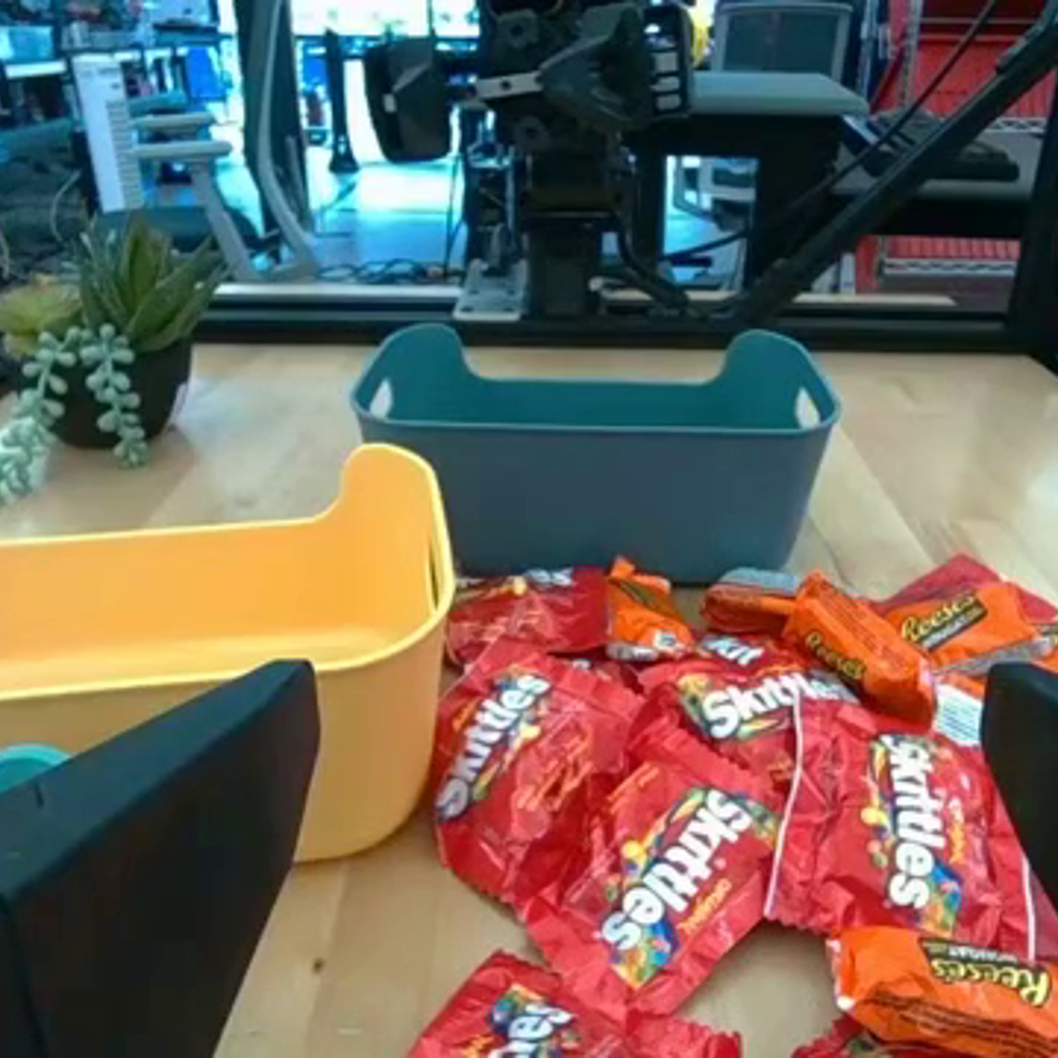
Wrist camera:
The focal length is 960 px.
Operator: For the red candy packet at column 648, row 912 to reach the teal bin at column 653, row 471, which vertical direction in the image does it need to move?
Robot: up
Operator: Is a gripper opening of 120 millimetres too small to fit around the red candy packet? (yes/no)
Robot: No
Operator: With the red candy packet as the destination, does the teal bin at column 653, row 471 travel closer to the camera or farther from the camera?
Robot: closer
